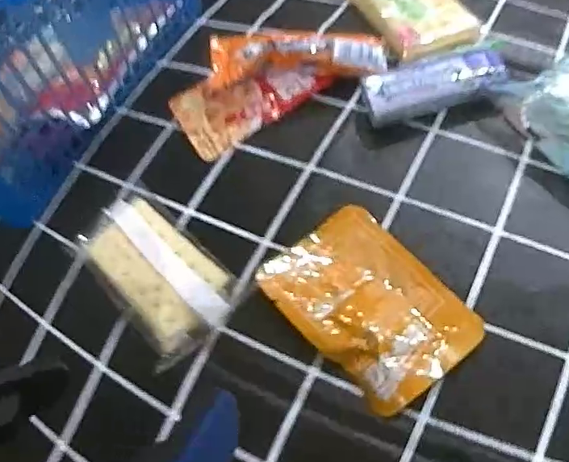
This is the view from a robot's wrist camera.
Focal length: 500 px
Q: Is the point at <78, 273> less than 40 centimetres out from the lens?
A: yes
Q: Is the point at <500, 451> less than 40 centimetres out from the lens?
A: yes
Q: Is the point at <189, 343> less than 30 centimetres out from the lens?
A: yes
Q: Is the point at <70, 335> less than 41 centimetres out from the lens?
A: yes
